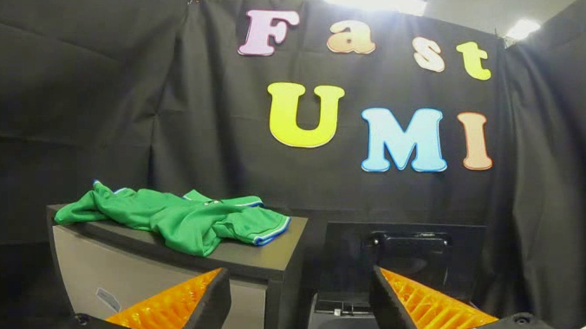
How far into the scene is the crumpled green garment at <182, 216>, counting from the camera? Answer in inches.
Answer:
13.2 inches
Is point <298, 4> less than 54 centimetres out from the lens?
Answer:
no
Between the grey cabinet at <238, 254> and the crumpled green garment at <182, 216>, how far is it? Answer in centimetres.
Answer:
9.3 centimetres
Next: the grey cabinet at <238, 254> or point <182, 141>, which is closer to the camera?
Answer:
the grey cabinet at <238, 254>
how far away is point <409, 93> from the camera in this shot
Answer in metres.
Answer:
1.140 metres
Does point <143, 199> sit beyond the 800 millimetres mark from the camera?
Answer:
no
